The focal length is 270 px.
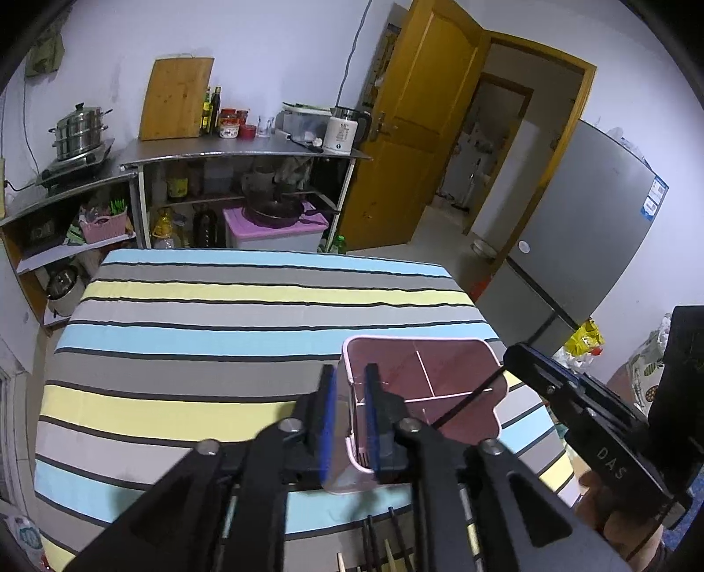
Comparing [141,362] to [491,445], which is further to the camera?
[141,362]

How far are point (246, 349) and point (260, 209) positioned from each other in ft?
3.631

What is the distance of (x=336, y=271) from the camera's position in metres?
0.498

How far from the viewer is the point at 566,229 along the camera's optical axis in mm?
808

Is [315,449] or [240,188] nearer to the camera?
[315,449]

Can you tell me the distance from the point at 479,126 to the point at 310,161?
2926 mm

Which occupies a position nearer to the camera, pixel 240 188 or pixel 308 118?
pixel 308 118

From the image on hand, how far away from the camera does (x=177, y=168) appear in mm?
1004

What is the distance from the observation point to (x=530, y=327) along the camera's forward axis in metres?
1.031

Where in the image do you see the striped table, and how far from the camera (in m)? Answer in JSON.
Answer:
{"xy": [220, 317], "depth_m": 0.339}

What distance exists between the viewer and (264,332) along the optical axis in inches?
13.50

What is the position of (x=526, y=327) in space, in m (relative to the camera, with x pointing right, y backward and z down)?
(0.819, -1.049, 0.114)

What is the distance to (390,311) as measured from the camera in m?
0.445

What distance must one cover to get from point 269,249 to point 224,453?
132.3cm

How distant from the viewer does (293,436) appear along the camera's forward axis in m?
0.073

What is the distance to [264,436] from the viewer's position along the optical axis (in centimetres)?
7.2

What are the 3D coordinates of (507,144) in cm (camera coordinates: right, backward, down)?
(169.4, -215.6, -169.1)

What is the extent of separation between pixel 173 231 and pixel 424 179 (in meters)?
1.674
